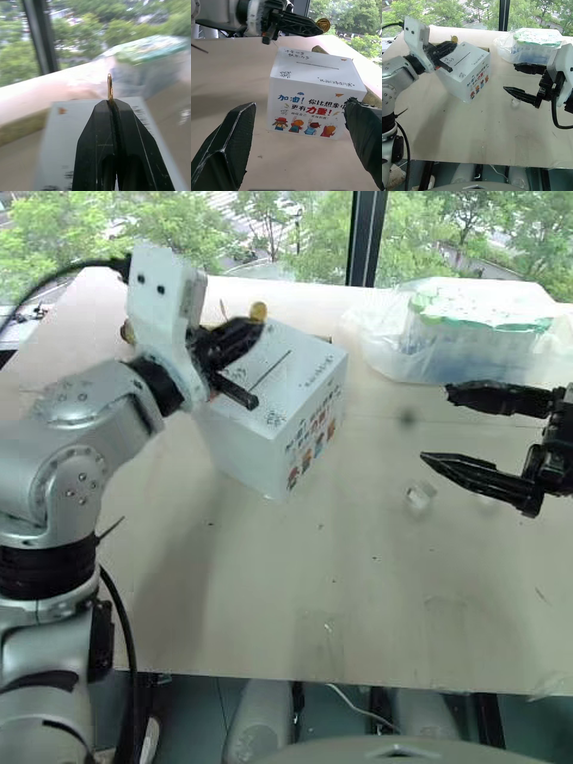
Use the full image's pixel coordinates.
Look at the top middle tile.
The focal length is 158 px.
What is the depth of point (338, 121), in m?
0.327
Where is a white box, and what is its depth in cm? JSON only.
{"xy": [315, 99], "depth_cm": 29.9}
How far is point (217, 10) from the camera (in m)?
0.243
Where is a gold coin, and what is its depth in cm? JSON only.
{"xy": [322, 24], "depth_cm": 29.9}
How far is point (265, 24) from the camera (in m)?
0.256
